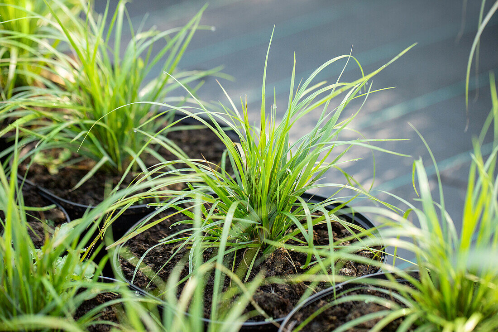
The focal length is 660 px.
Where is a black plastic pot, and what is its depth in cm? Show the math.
Location: (130, 211)
Opposite edges: (70, 218), (236, 134)
Apparent size = √((236 − 70)² + (218 − 134)²) = 186 px
Real size ≈ 15.4 cm
Depth = focal length × real size / apparent size = 660 × 15.4 / 186 = 54.6 cm
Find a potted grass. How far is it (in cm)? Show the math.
Location: (262, 204)
Opposite edges: (158, 292), (404, 50)
Apparent size = √((404 − 158)² + (292 − 50)²) = 345 px
Real size ≈ 24.8 cm
Depth = focal length × real size / apparent size = 660 × 24.8 / 345 = 47.4 cm
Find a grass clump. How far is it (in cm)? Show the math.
Location: (278, 167)
Opposite edges: (213, 242), (406, 49)
Apparent size = √((406 − 213)² + (242 − 49)²) = 273 px
Real size ≈ 19.5 cm
Depth = focal length × real size / apparent size = 660 × 19.5 / 273 = 47.1 cm
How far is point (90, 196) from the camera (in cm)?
59.1
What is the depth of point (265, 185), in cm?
45.6
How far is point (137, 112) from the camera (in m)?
0.60
